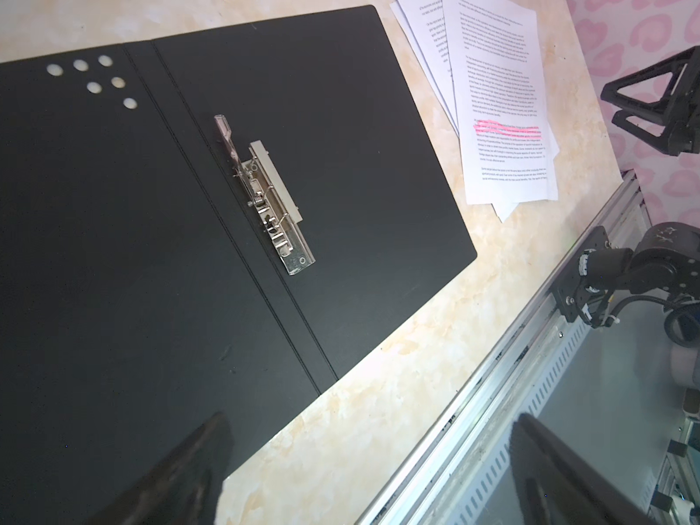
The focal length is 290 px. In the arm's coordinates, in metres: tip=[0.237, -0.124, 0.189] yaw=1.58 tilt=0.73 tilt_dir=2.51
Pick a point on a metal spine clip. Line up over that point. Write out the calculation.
Metal spine clip: at (271, 201)
Spot straight below the gripper: (265, 346)
Offset right in the image: about -0.001 m
Offset up in the image: about 0.116 m
Image right, in the arm's axes = (cos(yaw), sin(yaw)) = (cos(1.58), sin(1.58)) = (-0.009, 1.000)
Image up, in the arm's axes = (-sin(yaw), cos(yaw)) = (-1.000, -0.009)
Move = offset right * image right + offset up * image up = -0.001 * (-0.009, 1.000) + 0.116 * (-1.000, -0.009) = (-0.116, -0.002) m
Target = tip + move = (0.237, -0.124) + (-0.116, -0.002) = (0.121, -0.126) m
Length of the move = sqrt((-0.116)^2 + (-0.002)^2) = 0.116 m
Lined up before the move (within 0.02 m)? 0.116 >= 0.02, so no
